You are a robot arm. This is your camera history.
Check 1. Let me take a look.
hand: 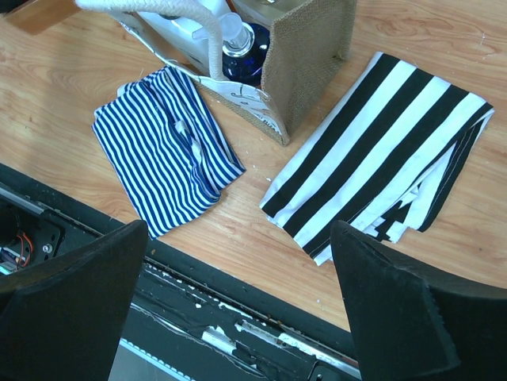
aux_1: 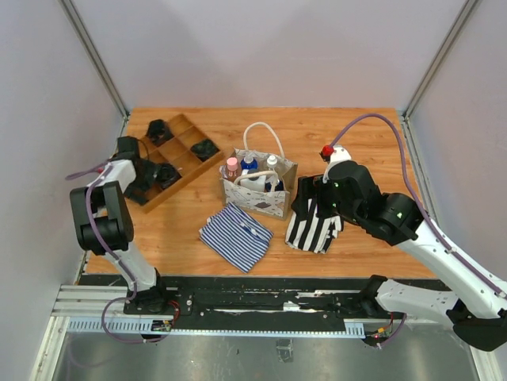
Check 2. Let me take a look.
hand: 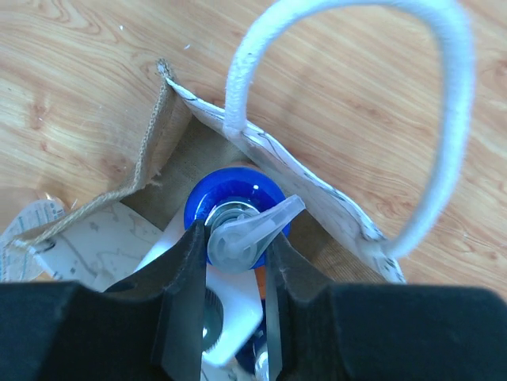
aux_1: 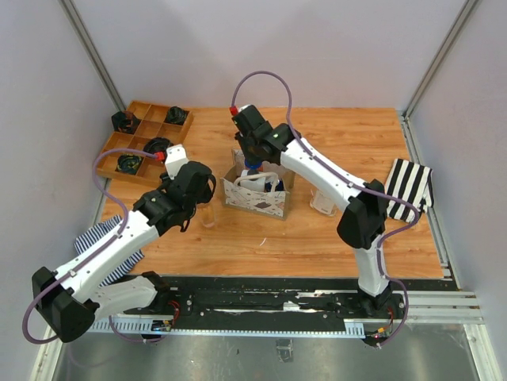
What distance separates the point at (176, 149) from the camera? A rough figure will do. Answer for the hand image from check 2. 311mm.
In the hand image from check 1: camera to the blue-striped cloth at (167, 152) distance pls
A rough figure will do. 415mm.
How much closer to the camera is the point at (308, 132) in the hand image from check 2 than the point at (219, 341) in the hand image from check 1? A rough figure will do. 90mm.
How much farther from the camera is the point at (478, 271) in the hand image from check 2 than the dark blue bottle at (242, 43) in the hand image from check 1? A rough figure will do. 125mm.
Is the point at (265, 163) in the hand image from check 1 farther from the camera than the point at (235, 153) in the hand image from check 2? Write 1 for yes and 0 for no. 1
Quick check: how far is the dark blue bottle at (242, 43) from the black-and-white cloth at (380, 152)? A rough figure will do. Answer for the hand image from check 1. 201mm.
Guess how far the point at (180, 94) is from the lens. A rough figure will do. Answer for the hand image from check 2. 168mm.
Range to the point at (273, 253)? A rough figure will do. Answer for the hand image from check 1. 398mm.
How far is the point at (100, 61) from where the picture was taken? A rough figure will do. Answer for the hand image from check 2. 297mm.
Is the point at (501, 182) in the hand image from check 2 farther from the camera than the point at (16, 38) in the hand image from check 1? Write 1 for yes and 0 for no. 0
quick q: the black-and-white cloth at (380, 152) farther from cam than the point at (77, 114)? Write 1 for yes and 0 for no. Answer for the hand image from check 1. 0
